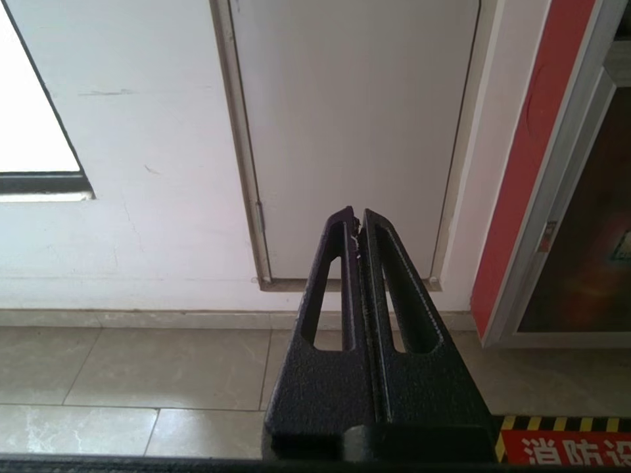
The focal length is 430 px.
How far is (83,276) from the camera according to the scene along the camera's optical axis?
52.87 inches

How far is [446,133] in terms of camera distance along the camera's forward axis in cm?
100.8

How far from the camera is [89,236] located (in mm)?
1231

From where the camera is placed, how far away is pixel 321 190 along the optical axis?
3.695 ft

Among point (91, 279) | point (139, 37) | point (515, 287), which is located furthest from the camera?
point (91, 279)

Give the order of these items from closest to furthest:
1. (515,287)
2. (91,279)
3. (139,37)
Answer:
(139,37) → (515,287) → (91,279)

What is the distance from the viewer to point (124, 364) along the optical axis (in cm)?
135.5

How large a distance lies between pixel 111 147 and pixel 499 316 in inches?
41.75

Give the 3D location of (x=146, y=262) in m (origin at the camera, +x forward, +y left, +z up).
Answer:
(1.290, 0.508, -0.078)

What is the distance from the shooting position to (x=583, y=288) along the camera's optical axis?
3.352 feet

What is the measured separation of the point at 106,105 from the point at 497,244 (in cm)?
99.4

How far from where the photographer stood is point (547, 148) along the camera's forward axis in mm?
805

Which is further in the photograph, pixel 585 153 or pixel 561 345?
pixel 561 345

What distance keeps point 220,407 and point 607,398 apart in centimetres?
110.0

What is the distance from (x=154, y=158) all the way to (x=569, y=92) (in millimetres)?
902

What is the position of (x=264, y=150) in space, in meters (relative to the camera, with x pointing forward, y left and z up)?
(1.059, 0.125, 0.213)

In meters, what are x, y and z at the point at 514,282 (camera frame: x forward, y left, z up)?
(1.009, -0.476, -0.109)

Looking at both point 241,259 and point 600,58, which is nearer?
point 600,58

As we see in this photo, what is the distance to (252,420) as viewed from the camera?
1194 mm

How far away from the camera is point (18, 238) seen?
1.26 m

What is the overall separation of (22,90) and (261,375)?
0.99m

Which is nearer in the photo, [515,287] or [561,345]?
[515,287]

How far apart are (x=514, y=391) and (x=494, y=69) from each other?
888 millimetres
